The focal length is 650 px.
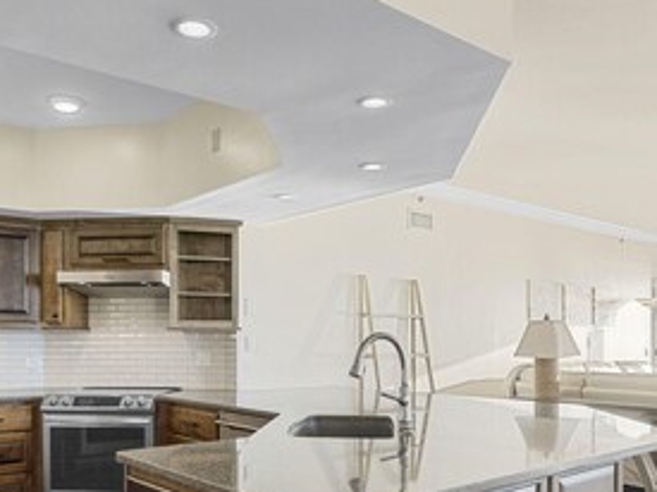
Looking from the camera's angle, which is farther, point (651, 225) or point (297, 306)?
point (651, 225)

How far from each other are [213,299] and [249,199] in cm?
108

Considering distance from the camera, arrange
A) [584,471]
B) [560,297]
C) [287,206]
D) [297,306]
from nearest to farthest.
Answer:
[584,471]
[287,206]
[297,306]
[560,297]

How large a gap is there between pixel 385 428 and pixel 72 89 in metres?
2.63

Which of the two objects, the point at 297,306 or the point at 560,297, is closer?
the point at 297,306

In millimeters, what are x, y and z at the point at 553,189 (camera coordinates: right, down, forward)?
(2198, -500, 6714)

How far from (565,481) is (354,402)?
181cm

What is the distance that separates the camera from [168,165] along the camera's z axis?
4356 mm

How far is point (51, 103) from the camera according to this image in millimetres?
4047

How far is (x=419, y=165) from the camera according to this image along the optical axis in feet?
11.6

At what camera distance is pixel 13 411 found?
13.6ft

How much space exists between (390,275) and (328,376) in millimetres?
1135

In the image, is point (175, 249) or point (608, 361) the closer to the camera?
point (175, 249)

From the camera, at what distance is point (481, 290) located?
22.4 feet

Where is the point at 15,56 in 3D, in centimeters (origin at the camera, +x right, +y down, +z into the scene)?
(-159, -94, 340)

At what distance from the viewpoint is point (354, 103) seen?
2.63m

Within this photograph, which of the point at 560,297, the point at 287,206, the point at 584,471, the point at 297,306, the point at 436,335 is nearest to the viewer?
the point at 584,471

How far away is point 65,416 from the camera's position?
4.15 meters

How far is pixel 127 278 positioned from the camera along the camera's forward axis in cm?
443

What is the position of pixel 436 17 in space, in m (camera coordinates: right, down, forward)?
(0.30, -0.63, 2.01)

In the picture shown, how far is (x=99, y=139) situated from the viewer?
4.49 metres

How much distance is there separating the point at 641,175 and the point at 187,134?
417cm

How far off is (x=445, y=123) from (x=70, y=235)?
2928 mm
